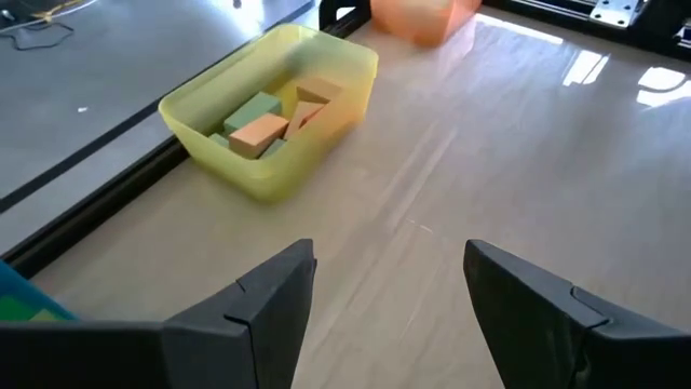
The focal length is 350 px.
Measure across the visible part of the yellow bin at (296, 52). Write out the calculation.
True size ≈ 13.7 cm
Edges: (232, 54), (328, 150)
Size in the image = √((328 - 232)² + (150 - 54)²) = 136 px
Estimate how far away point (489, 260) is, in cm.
8.8
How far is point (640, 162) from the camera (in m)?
0.358
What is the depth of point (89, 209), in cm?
29.6
